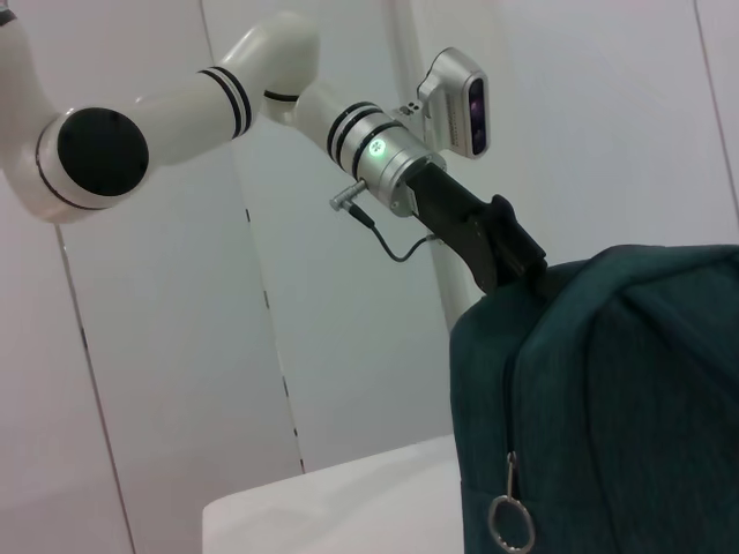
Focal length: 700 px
Say the depth of point x=331, y=227. Roughly is fine. Answer in a sentence.
Point x=331, y=227 lies at roughly 1.4 m from the camera.
What's the range from the camera to point x=553, y=262? Roughly is fine. Answer in a sentence.
From the viewpoint of this photo, point x=553, y=262 is 1.0 m away.
For this image, determine the depth of point x=408, y=308. Roughly is fine. Answer in a sentence.
Seen from the camera, point x=408, y=308 lies at a depth of 1.5 m.
how far point x=331, y=227 from point x=181, y=67
Roughly is fine. Answer in a sentence.
Point x=331, y=227 and point x=181, y=67 sit about 0.4 m from each other.
